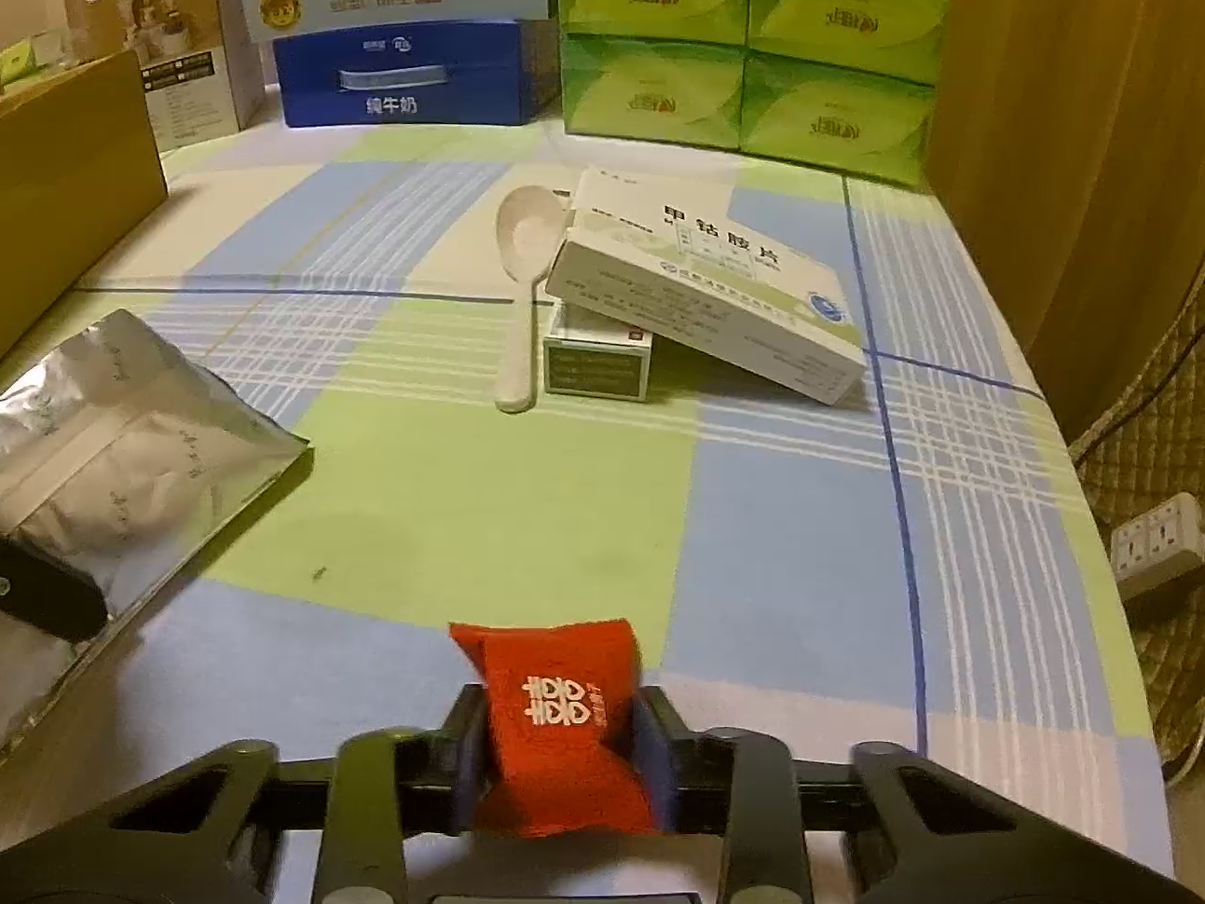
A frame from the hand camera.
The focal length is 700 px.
Operator: the depth at the brown cardboard box at (68, 171)?
Robot: 312 mm
Operator: I'm curious how wide the smaller box at (591, 352) is.
Robot: 39 mm
Operator: In this picture, how far from the camera is the silver foil pouch at (115, 458)?
Robot: 177 mm
